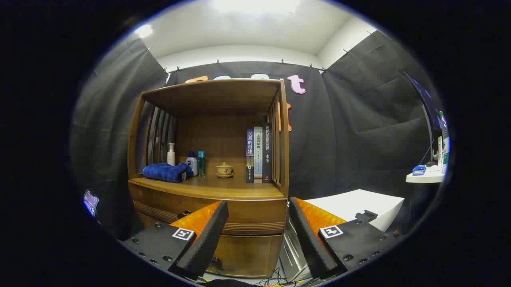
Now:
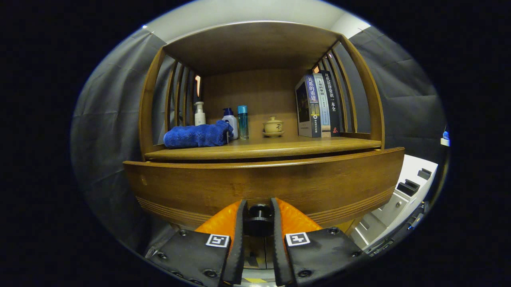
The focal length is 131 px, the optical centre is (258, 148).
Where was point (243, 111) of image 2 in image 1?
[201, 155]
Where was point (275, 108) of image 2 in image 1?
[229, 152]
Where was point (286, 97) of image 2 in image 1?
[240, 143]
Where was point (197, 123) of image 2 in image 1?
[168, 160]
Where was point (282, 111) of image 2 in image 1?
[234, 156]
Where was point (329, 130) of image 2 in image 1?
[260, 178]
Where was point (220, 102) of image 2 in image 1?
[188, 142]
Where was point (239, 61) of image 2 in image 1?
[203, 110]
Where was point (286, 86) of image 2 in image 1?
[240, 133]
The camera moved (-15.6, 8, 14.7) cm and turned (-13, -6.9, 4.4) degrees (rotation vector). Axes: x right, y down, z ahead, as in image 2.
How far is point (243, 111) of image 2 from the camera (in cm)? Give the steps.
In image 1: (201, 155)
Lens distortion: too large to triangulate
Depth ≈ 48.3 cm
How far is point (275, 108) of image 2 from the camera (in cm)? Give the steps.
In image 1: (229, 152)
Lens distortion: too large to triangulate
Depth ≈ 56.4 cm
